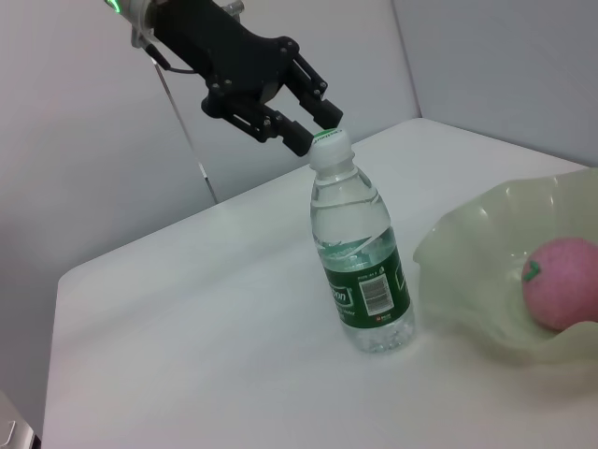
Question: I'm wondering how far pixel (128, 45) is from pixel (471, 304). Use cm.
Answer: 56.1 cm.

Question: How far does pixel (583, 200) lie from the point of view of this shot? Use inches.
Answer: 18.9 in.

